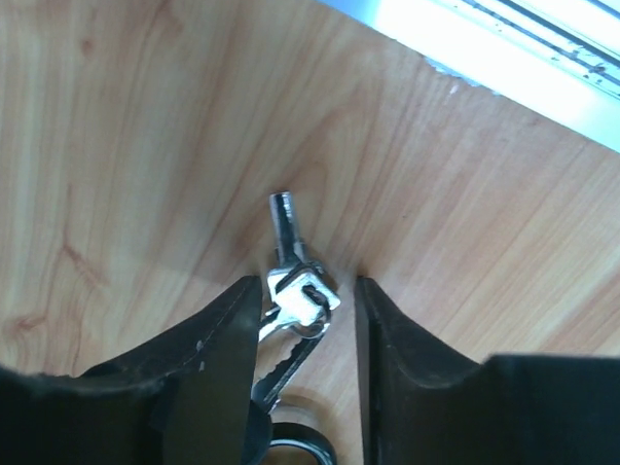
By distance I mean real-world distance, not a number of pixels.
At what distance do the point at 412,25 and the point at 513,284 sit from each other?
0.09 meters

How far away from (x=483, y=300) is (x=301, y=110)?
0.09 metres

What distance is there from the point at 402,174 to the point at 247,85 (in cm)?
5.2

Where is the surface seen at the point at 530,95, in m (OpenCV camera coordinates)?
(0.062, -0.038, 0.121)

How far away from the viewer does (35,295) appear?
0.16m

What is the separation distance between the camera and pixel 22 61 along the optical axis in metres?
0.12

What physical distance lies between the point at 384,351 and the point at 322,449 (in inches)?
4.16

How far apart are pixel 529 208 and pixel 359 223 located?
0.05 meters

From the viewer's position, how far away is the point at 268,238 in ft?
0.47

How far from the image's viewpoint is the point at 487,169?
130mm

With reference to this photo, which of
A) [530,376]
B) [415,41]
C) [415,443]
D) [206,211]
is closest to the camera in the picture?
[530,376]

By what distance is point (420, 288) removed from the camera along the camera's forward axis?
150 mm

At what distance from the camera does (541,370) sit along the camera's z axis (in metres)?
0.03

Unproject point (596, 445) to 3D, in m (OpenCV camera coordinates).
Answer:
(0.019, 0.014, 0.029)

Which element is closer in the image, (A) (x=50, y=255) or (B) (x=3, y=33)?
(B) (x=3, y=33)

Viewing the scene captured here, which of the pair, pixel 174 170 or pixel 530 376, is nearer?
pixel 530 376

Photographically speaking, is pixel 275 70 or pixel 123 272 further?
pixel 123 272

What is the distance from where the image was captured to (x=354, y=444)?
7.39 inches

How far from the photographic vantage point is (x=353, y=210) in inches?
5.42

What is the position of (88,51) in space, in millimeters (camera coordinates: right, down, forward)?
(-59, -48, 119)

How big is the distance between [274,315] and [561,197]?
100mm

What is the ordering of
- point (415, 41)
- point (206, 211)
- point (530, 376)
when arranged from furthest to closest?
point (206, 211) → point (415, 41) → point (530, 376)

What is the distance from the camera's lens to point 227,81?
0.12m
